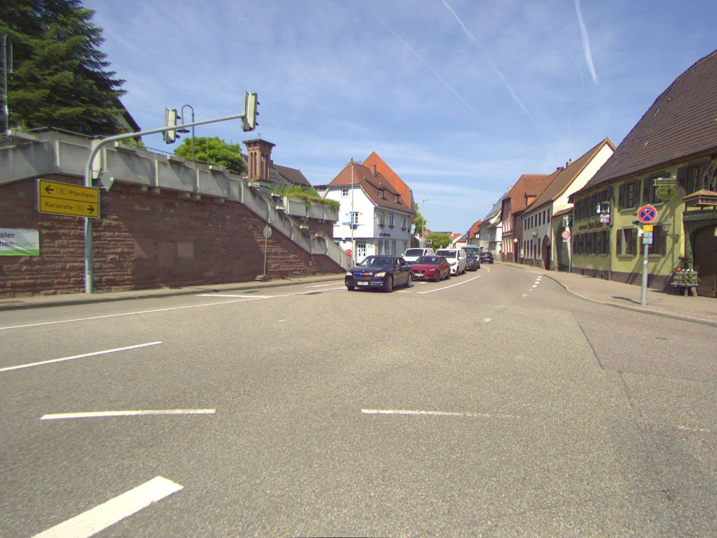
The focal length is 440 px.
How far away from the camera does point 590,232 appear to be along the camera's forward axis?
102 feet

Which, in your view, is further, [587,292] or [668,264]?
[668,264]

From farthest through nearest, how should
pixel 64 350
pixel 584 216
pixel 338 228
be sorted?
pixel 338 228
pixel 584 216
pixel 64 350

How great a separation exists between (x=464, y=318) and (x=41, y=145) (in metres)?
14.0

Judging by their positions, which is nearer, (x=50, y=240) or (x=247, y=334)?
(x=247, y=334)

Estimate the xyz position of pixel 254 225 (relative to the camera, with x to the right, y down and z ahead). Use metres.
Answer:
(-5.73, -2.29, 24.03)

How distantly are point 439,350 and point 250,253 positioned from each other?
18.4 metres

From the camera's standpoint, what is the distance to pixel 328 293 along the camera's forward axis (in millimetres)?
15241

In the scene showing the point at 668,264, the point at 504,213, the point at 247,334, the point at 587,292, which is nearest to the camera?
the point at 247,334

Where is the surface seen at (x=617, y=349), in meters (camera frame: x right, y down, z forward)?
(4.35, 1.31, 7.58)

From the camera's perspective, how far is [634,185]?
80.9ft

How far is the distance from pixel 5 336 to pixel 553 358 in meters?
8.52

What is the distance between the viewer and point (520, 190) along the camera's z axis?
2625 inches

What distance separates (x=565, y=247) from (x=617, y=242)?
15397mm

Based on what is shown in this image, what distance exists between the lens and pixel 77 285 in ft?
49.8

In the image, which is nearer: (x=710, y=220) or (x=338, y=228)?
(x=710, y=220)

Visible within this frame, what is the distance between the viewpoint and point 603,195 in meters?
28.9

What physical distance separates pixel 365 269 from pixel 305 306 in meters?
6.30

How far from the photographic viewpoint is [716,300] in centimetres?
1685

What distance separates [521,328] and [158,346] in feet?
23.2

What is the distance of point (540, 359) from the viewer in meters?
6.67

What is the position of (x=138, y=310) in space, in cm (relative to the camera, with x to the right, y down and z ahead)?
(-525, 95, 1032)

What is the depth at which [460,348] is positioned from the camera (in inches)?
286
